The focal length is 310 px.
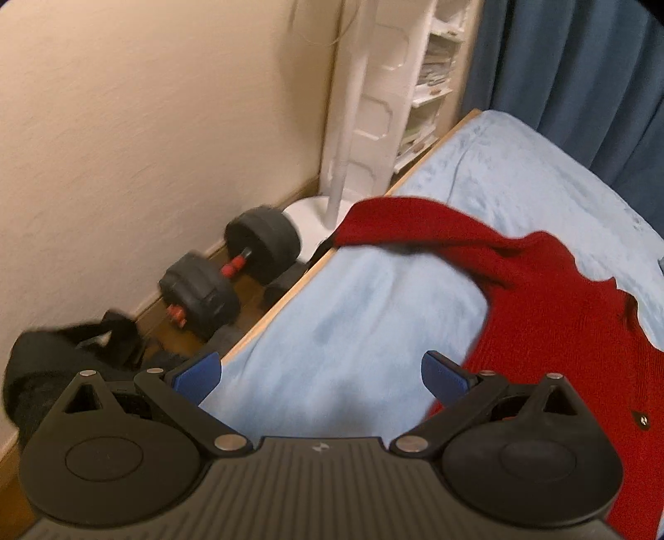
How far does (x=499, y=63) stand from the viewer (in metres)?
0.81

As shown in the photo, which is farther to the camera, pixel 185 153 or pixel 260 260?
pixel 260 260

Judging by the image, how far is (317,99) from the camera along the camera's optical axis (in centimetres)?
80.7

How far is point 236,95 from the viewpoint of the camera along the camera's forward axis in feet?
1.90

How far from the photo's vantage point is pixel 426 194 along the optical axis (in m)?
0.42

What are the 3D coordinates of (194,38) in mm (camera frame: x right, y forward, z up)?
(-235, 402, 440)

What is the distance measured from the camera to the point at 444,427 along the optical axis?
66 millimetres

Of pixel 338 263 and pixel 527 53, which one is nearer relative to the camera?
pixel 338 263

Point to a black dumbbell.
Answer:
[233, 270]

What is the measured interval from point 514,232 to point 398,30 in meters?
0.62

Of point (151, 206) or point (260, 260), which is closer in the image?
point (151, 206)

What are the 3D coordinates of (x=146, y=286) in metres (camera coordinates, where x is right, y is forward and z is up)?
(-0.422, 0.656, -0.017)

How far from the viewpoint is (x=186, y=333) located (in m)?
0.70

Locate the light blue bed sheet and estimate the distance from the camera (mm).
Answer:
[365,307], 281 mm

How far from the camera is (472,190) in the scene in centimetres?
45.9

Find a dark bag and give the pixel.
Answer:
[49,374]

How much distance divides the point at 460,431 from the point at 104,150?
58.9 centimetres

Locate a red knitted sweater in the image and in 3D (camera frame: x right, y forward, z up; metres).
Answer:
[552,316], at (0.256, 0.274, -0.041)

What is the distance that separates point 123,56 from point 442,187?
564 millimetres

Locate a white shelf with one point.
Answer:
[419, 83]

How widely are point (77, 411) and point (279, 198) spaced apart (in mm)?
921

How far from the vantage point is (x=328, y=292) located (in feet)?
0.94
